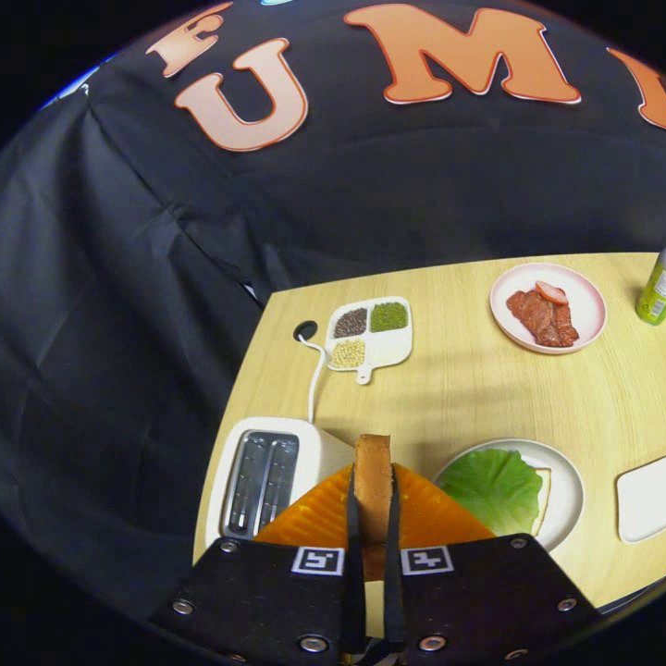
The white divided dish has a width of 0.159m.
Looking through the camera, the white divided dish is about 0.536m away.
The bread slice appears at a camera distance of 0.109m.
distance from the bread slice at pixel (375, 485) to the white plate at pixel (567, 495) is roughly 0.310m
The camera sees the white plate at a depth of 0.264m.
